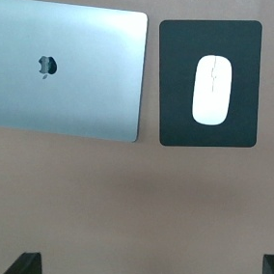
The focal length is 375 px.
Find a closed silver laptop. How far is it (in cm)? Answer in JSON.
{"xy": [48, 65], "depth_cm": 60.3}
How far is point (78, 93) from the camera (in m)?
0.61
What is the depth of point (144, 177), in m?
0.65
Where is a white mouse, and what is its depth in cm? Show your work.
Position in the image: (212, 90)
Endpoints: (208, 125), (215, 55)
Span in the image = sqrt((215 - 208)^2 + (125 - 55)^2) = 70 px
Physical span: about 11.6 cm
Depth = focal length * physical span / span in the image = 375 * 11.6 / 70 = 62.1 cm
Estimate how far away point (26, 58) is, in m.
0.60
